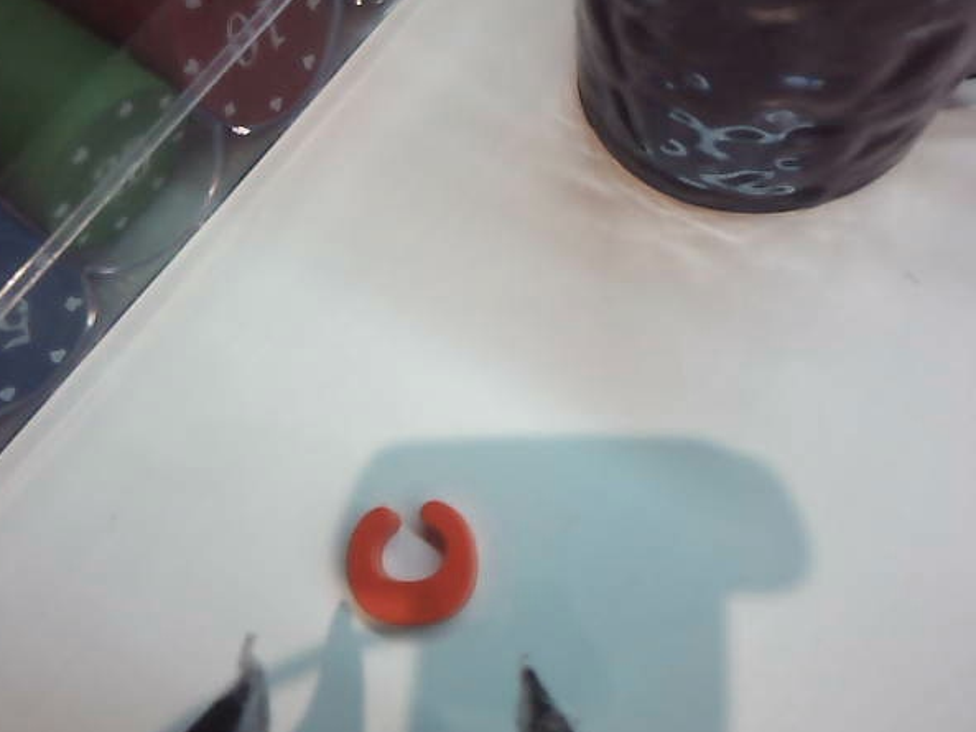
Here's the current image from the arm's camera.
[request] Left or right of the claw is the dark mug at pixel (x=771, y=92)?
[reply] Right.
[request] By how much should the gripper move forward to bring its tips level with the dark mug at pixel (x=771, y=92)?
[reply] 2.4 inches.
